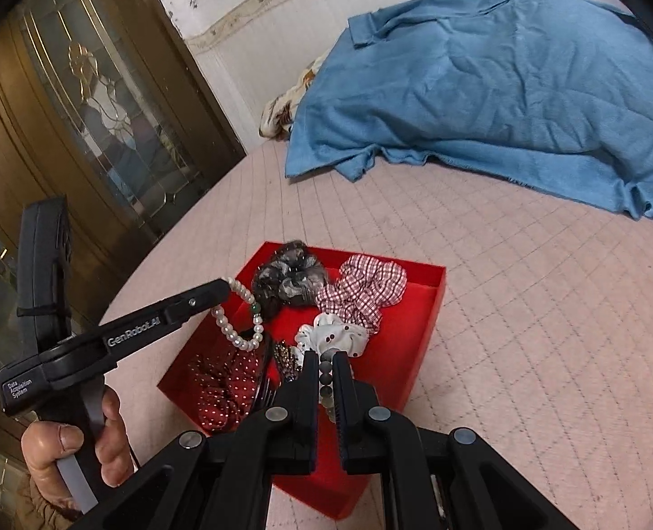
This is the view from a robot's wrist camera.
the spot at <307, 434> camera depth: 2.7 in
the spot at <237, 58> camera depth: 33.8 in
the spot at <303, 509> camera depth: 6.1 in
